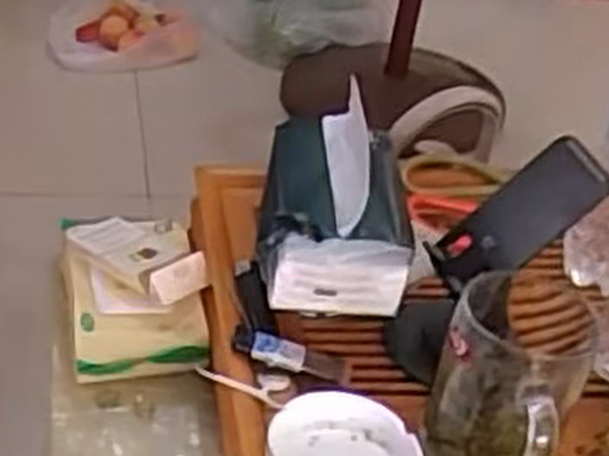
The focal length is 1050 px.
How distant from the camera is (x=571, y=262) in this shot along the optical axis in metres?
0.812

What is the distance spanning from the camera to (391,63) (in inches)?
81.37

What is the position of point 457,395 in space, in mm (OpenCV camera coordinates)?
(84, 97, 630)

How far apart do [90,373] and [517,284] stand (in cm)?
29.8

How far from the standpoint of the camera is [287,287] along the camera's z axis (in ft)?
2.323

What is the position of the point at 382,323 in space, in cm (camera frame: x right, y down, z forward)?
(5.1, 6.7, 75.4)

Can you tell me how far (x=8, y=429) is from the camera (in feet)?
5.132

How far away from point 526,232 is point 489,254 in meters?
0.028

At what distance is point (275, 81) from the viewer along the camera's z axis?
2.091m

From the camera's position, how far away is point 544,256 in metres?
0.670

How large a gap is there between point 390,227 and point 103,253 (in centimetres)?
21.6

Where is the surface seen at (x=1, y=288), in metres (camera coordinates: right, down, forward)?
(-0.448, 0.090, 1.506)

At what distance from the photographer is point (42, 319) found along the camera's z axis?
151.7 cm

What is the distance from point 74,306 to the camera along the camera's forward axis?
75.6 centimetres

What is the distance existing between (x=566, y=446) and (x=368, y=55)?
1.496 meters

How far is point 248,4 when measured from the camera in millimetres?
2215

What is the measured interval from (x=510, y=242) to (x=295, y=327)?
153 millimetres
